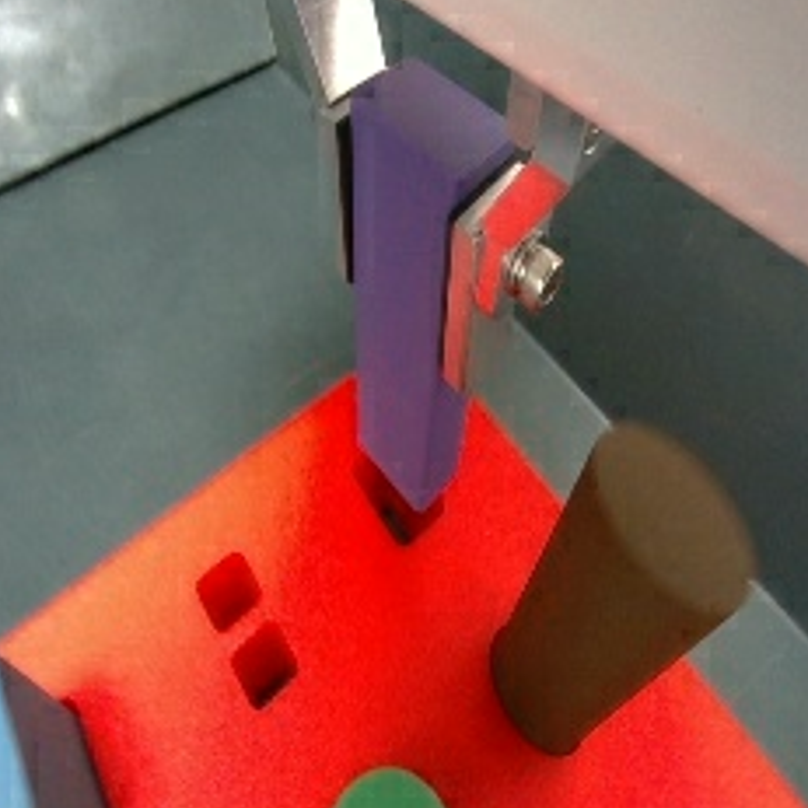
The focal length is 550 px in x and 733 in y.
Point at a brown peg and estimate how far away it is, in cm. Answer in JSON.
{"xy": [645, 557], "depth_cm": 10.2}
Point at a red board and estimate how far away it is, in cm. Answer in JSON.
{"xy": [341, 652], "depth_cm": 19.2}
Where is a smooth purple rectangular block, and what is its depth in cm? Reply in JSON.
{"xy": [421, 145], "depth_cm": 12.6}
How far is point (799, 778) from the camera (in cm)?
22.6
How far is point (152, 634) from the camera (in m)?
0.19
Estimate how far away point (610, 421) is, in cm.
30.3
